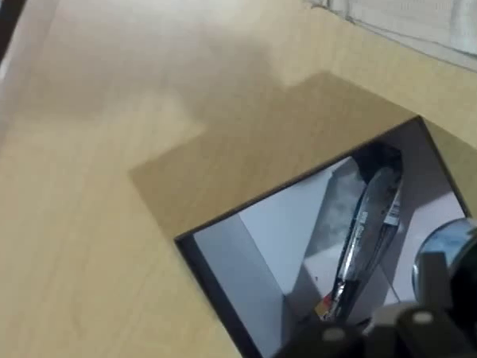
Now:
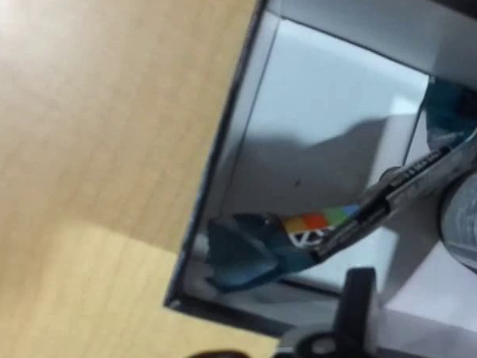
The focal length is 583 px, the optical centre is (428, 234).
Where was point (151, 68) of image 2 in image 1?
[291, 90]
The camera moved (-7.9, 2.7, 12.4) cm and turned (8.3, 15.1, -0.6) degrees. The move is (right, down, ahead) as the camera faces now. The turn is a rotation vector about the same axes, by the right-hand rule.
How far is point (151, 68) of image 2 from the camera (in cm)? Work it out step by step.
Match in image 1: (291, 90)
Lens distortion: small
Corrected for the turn = (291, 90) rotated by (-8.3, -15.1, 0.6) degrees = (121, 165)
Parallax in y = 165 - 68 = 97 px
Pixels from centre = 165 - 234 = -69 px
Depth = (focal length · move down - pixels from centre · move ahead) / parallax = (583 · 2.7 - (-69) · 12.4) / 97 = (1574.1 - (-855.6)) / 97 = 2429.7 / 97 = 25.0 cm
